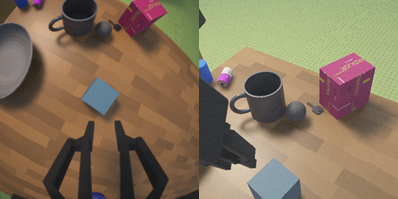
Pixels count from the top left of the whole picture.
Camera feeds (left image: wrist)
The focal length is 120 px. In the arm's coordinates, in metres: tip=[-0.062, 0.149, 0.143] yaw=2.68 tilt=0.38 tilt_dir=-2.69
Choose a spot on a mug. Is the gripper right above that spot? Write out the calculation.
Mug: at (78, 12)
Going straight down, the gripper lands at: (89, 107)
Error right in the image ≈ -0.033 m
Error up in the image ≈ 0.257 m
Image right, in the arm's axes = (cos(yaw), sin(yaw)) = (cos(2.68), sin(2.68)) = (-0.895, 0.445)
Image up, in the arm's axes = (-sin(yaw), cos(yaw)) = (-0.445, -0.895)
Move = error right * image right + error up * image up = -0.033 * (-0.895, 0.445) + 0.257 * (-0.445, -0.895) = (-0.085, -0.245) m
Target = tip + move = (-0.062, 0.149) + (-0.085, -0.245) = (-0.147, -0.096) m
Distance to move = sqrt((-0.085)^2 + (-0.245)^2) = 0.259 m
Lined up (within 0.02 m)? 0.259 >= 0.02, so no
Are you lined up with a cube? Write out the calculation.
Cube: at (100, 95)
Going straight down, the gripper lands at: (89, 107)
Error right in the image ≈ 0.015 m
Error up in the image ≈ 0.031 m
Image right, in the arm's axes = (cos(yaw), sin(yaw)) = (cos(2.68), sin(2.68)) = (-0.895, 0.445)
Image up, in the arm's axes = (-sin(yaw), cos(yaw)) = (-0.445, -0.895)
Move = error right * image right + error up * image up = 0.015 * (-0.895, 0.445) + 0.031 * (-0.445, -0.895) = (-0.027, -0.021) m
Target = tip + move = (-0.062, 0.149) + (-0.027, -0.021) = (-0.089, 0.128) m
Distance to move = sqrt((-0.027)^2 + (-0.021)^2) = 0.034 m
Lined up (within 0.02 m)? 0.034 >= 0.02, so no
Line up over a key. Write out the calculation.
Key: at (116, 26)
Going straight down, the gripper lands at: (89, 107)
Error right in the image ≈ 0.074 m
Error up in the image ≈ 0.223 m
Image right, in the arm's axes = (cos(yaw), sin(yaw)) = (cos(2.68), sin(2.68)) = (-0.895, 0.445)
Image up, in the arm's axes = (-sin(yaw), cos(yaw)) = (-0.445, -0.895)
Move = error right * image right + error up * image up = 0.074 * (-0.895, 0.445) + 0.223 * (-0.445, -0.895) = (-0.165, -0.167) m
Target = tip + move = (-0.062, 0.149) + (-0.165, -0.167) = (-0.227, -0.018) m
Distance to move = sqrt((-0.165)^2 + (-0.167)^2) = 0.235 m
Lined up to begin with (within 0.02 m)? 0.235 >= 0.02, so no
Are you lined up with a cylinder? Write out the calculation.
Cylinder: at (20, 1)
Going straight down, the gripper lands at: (89, 107)
Error right in the image ≈ -0.203 m
Error up in the image ≈ 0.299 m
Image right, in the arm's axes = (cos(yaw), sin(yaw)) = (cos(2.68), sin(2.68)) = (-0.895, 0.445)
Image up, in the arm's axes = (-sin(yaw), cos(yaw)) = (-0.445, -0.895)
Move = error right * image right + error up * image up = -0.203 * (-0.895, 0.445) + 0.299 * (-0.445, -0.895) = (0.049, -0.358) m
Target = tip + move = (-0.062, 0.149) + (0.049, -0.358) = (-0.013, -0.209) m
Distance to move = sqrt(0.049^2 + (-0.358)^2) = 0.361 m
Lined up (within 0.02 m)? 0.361 >= 0.02, so no
